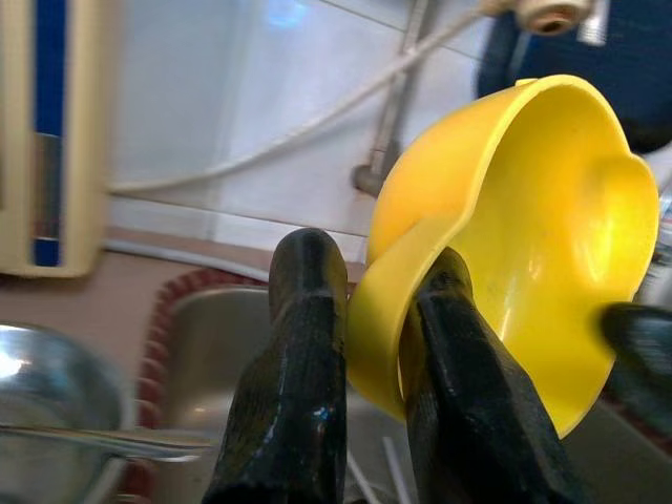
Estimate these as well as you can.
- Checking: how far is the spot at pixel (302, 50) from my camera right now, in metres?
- 0.430 metres.
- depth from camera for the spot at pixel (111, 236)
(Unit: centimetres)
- It's 40.7 centimetres away.
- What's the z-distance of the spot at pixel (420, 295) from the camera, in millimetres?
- Maybe 75 millimetres.
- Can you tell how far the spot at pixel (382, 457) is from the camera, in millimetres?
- Estimated at 453 millimetres.
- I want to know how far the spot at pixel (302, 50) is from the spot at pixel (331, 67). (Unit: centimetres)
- Looks like 3.4 centimetres.
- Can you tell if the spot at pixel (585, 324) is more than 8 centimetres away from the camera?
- yes
